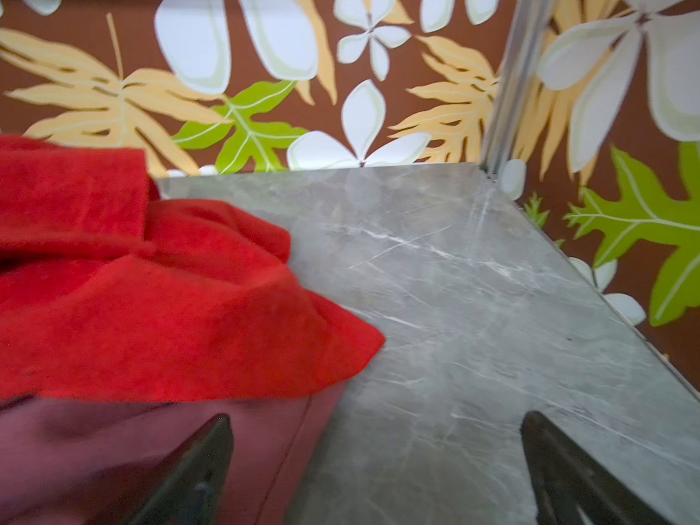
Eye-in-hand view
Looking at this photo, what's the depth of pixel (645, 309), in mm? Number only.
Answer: 269
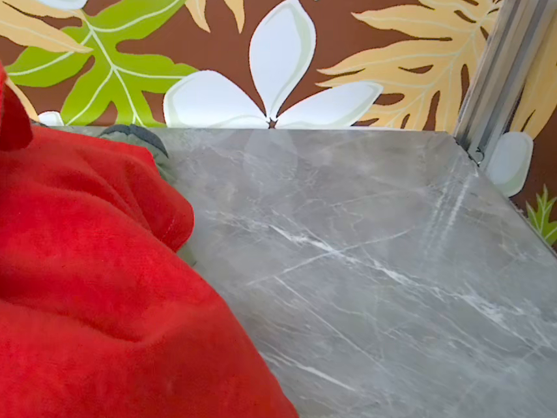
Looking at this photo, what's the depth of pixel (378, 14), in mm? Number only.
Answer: 456
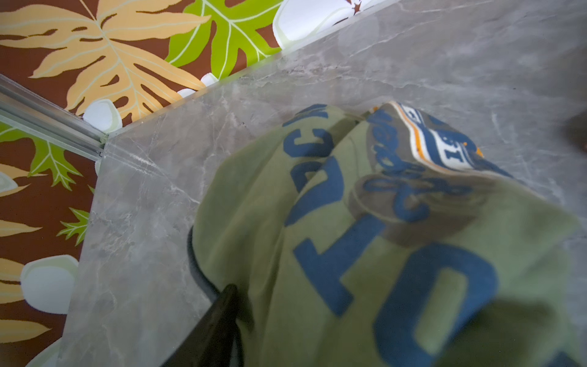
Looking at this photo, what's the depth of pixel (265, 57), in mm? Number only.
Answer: 315
